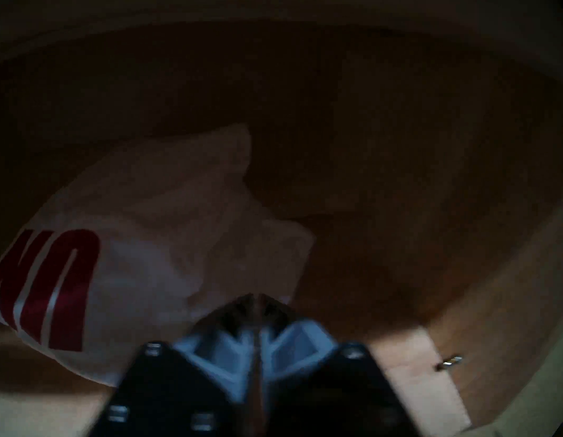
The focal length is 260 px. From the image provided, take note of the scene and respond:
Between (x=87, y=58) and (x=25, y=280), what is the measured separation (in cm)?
25.8

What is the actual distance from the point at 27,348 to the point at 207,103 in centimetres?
29.8

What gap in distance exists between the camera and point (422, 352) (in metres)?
0.14

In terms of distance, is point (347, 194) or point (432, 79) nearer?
point (432, 79)

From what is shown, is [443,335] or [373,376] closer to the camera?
[373,376]

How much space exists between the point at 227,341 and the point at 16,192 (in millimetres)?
317

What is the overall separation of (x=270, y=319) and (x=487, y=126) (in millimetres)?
126

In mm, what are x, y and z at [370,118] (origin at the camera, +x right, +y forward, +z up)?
(67, 190, 74)

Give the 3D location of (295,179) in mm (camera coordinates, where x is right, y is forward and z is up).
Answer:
(15, 254, 39)

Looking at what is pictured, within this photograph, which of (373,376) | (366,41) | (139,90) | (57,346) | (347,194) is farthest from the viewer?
(139,90)

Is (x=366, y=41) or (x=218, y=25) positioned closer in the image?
(x=366, y=41)

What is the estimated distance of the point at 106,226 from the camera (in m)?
0.11

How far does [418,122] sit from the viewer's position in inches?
5.69

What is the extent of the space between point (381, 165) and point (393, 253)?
64 millimetres

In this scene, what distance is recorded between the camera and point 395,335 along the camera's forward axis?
152 millimetres

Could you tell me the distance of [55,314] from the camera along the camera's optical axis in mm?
95

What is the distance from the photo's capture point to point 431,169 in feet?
0.47

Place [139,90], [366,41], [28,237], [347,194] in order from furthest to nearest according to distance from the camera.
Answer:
[139,90], [347,194], [366,41], [28,237]

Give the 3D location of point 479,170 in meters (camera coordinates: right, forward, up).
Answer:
(0.093, 0.112, 0.022)

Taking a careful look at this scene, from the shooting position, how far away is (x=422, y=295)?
15.8 cm

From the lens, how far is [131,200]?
122 mm

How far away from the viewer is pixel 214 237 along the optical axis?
15.0cm

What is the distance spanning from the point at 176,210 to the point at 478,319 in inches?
6.47
